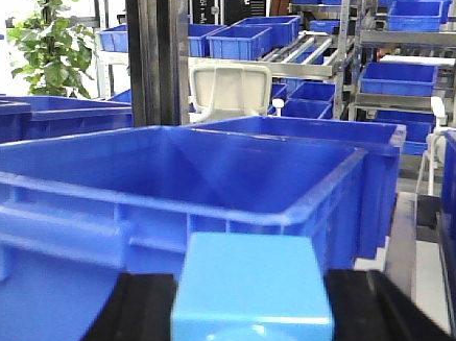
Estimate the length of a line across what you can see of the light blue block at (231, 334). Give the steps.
Real size ~ 3.0 cm
Edge pixels: (171, 334), (332, 334)
Apparent size = 332 - 171 = 161 px
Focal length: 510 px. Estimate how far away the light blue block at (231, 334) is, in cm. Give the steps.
Depth = focal length * real size / apparent size = 510 * 3.0 / 161 = 9.5 cm
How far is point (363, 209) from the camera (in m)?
0.69
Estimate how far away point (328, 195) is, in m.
0.41
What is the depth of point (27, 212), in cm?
36.1
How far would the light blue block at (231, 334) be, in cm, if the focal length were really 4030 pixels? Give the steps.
Depth = focal length * real size / apparent size = 4030 * 3.0 / 161 = 75.1 cm
